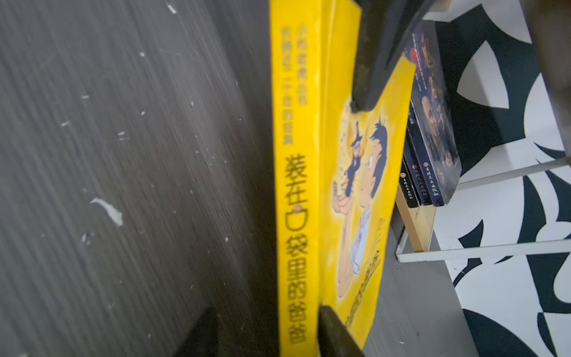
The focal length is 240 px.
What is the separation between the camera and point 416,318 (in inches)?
13.49

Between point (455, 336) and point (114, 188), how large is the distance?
0.602 m

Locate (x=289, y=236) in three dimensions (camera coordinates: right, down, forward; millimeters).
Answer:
(1, 17, 77)

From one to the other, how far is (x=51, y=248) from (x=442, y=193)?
0.336 meters

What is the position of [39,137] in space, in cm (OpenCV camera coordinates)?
(-10.4, -1.6, 9.4)

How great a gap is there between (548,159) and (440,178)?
0.316 meters

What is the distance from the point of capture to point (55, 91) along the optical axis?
10.1 cm

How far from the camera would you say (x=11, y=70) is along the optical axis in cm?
9.2

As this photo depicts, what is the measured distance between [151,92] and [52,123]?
5.0 cm

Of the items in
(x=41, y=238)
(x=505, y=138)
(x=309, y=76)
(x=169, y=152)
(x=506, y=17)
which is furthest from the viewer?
(x=505, y=138)

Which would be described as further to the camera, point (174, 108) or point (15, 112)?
point (174, 108)

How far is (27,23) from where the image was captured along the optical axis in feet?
0.328

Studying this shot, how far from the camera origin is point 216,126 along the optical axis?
0.165m

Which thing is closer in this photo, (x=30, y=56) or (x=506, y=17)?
(x=30, y=56)

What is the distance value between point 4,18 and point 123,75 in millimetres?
46

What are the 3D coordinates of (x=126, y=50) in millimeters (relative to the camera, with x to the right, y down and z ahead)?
(-90, -68, 130)

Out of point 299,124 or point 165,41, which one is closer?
point 299,124

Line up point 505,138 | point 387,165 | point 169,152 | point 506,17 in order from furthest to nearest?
1. point 505,138
2. point 506,17
3. point 387,165
4. point 169,152

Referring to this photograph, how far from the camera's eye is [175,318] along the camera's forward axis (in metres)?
0.116

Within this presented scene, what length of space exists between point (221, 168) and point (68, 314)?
0.100m

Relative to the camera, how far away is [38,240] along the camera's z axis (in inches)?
3.40

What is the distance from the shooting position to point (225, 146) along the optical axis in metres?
0.166

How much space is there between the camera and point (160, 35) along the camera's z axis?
0.490ft
